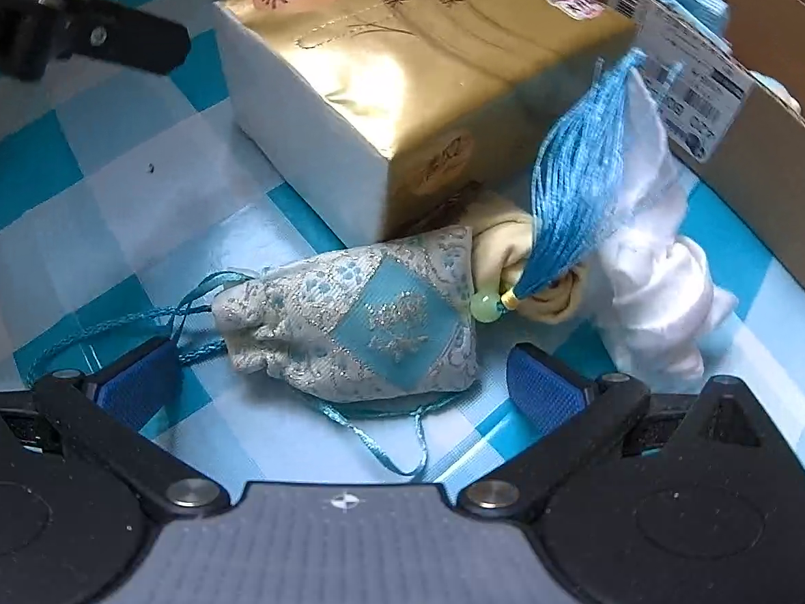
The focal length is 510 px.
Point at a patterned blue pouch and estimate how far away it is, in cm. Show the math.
Pixel: (375, 321)
Endpoints: (229, 356), (468, 306)
Apparent size = √((468 − 229)² + (356 − 306)²) = 244 px
True size ≈ 7.0 cm
Depth = focal length × true size / apparent size = 510 × 7.0 / 244 = 14.6 cm
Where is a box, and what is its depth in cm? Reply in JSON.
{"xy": [397, 74], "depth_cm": 13.8}
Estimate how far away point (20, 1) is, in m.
0.086
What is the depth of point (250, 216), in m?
0.185
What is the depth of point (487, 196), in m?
0.156
